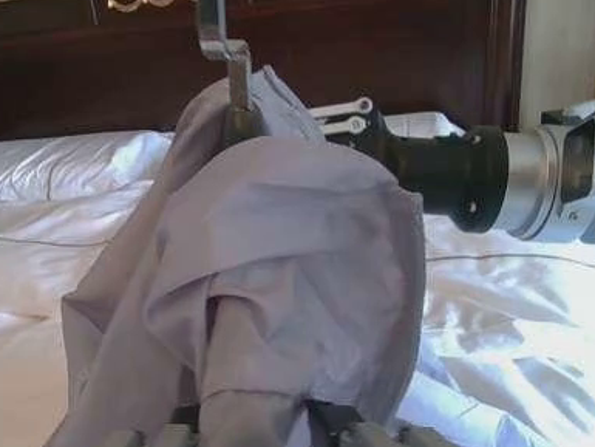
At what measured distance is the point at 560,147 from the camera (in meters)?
0.383

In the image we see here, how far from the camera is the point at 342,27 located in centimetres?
172.6

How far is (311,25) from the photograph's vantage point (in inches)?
68.46

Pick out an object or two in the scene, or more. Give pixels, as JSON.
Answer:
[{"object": "fabric", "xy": [257, 257]}]

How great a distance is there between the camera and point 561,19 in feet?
5.431

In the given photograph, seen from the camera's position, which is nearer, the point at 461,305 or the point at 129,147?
the point at 461,305

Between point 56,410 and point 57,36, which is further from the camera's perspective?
point 57,36

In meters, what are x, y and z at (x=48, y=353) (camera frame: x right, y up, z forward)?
(-0.353, -0.183, 0.819)

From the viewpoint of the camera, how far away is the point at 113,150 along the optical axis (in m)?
1.701

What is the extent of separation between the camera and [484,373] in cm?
71.7

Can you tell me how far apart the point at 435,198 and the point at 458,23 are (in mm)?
1398

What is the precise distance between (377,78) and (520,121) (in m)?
0.399

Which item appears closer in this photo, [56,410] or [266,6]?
[56,410]

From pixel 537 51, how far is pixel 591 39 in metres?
0.125

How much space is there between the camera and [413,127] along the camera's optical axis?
61.07 inches

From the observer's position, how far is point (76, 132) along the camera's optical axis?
1.996 metres

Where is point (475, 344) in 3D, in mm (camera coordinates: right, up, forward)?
(214, -147, 755)

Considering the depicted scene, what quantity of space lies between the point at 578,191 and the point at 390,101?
4.783 feet
